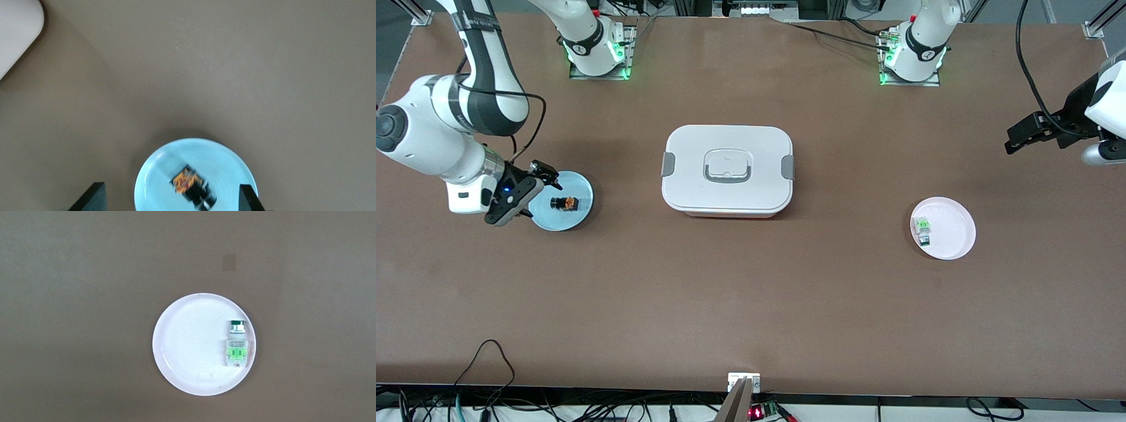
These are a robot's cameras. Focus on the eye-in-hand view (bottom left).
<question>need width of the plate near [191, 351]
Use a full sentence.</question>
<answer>The plate near [191, 351] measures 18.7 centimeters across.</answer>
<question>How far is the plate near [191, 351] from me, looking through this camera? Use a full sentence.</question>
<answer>The estimated depth of the plate near [191, 351] from the camera is 60.2 centimeters.</answer>
